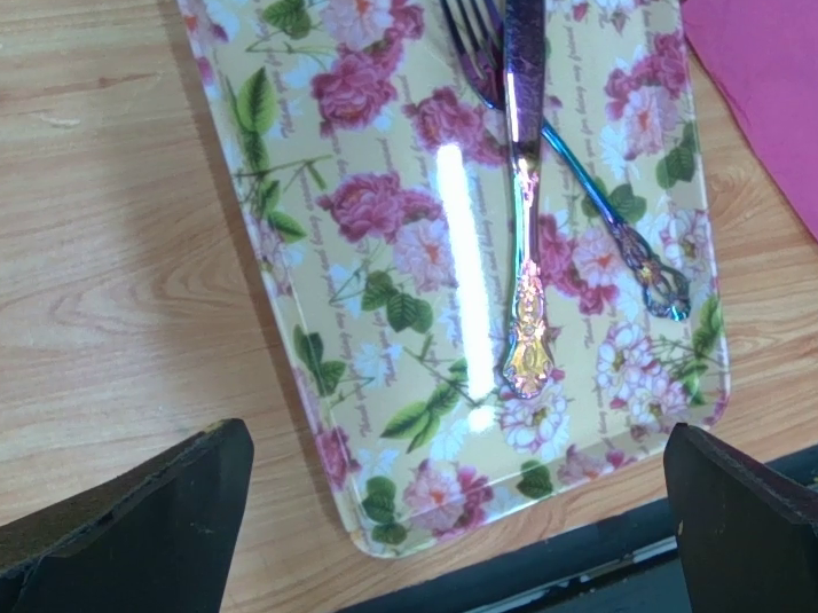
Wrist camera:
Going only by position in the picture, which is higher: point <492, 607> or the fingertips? the fingertips
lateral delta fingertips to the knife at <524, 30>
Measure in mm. 26 right
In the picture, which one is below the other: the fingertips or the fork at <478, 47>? the fingertips
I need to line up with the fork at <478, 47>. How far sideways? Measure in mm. 6 right
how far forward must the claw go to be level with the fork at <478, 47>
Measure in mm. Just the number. 227
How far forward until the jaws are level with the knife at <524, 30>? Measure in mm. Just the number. 230
